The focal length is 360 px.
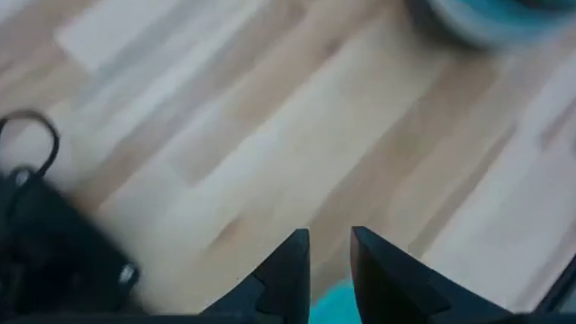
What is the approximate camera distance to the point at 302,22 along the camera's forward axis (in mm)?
356

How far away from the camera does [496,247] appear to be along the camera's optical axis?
0.360 metres

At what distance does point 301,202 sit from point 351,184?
0.052m

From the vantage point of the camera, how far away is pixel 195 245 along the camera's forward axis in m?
0.311

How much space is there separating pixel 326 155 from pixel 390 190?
7.2cm

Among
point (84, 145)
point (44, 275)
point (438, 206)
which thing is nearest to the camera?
point (44, 275)

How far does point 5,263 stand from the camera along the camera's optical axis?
200mm

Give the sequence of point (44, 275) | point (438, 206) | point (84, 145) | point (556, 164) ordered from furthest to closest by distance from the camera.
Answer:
point (556, 164) → point (438, 206) → point (84, 145) → point (44, 275)

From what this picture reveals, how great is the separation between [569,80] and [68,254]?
528mm

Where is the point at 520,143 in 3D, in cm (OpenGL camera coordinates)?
(25.0, 2.0, -38.1)

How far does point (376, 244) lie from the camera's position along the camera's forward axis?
9.1cm

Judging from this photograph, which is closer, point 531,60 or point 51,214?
point 51,214

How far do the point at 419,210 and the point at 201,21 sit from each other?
27.5 cm

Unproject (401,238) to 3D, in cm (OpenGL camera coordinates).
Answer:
(11.0, -7.5, -34.4)

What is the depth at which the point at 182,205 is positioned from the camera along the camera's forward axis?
0.314 meters

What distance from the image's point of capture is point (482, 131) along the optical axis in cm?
37.5

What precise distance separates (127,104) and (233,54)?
0.104 m

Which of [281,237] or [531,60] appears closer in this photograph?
[281,237]

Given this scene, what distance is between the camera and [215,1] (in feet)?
1.129

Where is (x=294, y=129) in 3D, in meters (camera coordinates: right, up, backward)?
(0.006, 0.030, -0.341)

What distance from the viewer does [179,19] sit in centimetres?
33.6

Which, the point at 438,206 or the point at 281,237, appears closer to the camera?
the point at 281,237

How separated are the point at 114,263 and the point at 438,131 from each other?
12.61 inches
